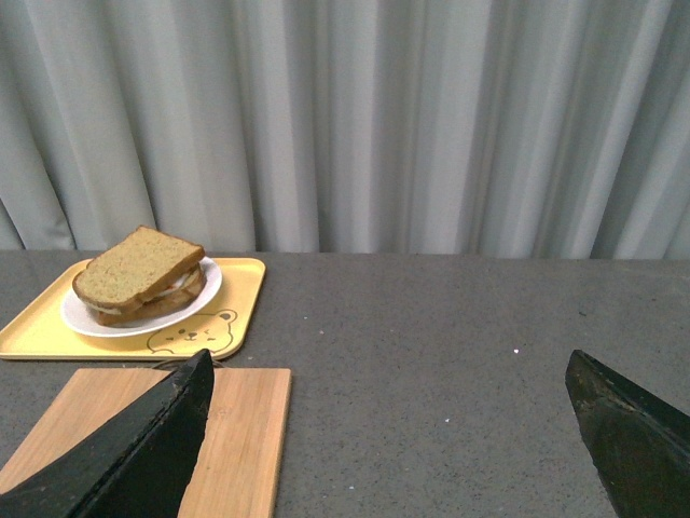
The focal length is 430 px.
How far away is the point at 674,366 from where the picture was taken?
0.499 metres

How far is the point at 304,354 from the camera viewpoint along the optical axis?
1.701ft

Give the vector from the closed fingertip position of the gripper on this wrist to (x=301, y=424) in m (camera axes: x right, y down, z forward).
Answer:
(-0.052, 0.138, 0.330)

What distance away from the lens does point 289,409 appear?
0.446m

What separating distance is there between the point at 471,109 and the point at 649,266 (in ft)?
1.295

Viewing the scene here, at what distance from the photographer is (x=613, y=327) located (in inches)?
22.03

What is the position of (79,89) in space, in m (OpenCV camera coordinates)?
(-0.370, -0.244, 0.591)

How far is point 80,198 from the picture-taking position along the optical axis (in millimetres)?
700

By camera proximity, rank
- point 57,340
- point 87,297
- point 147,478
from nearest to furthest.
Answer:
point 147,478, point 87,297, point 57,340

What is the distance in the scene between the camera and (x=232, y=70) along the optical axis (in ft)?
2.018

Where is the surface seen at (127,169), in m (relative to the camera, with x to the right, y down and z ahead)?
(-0.341, -0.148, 0.669)

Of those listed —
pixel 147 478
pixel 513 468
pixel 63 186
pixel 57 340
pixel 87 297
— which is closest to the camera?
pixel 147 478

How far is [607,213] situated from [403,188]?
0.345m

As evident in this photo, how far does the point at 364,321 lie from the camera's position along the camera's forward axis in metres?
0.575

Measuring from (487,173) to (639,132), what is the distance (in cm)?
22.7

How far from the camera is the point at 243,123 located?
672mm

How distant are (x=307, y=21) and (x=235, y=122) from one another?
0.178 metres

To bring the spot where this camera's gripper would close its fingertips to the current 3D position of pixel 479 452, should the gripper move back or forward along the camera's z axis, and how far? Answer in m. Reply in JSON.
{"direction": "forward", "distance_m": 0.299}

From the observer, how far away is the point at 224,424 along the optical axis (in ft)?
1.317

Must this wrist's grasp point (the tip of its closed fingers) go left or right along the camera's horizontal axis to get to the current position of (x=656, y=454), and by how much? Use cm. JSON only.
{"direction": "right", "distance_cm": 4.7}

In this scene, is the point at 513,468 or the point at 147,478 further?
the point at 513,468

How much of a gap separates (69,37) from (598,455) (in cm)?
71.4

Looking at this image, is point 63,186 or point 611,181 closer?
point 611,181

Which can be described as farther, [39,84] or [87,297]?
[39,84]

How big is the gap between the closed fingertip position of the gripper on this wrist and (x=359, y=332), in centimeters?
45.7

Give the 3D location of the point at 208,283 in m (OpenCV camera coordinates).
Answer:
(-0.188, 0.026, 0.590)

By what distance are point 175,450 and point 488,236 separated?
72.6 centimetres
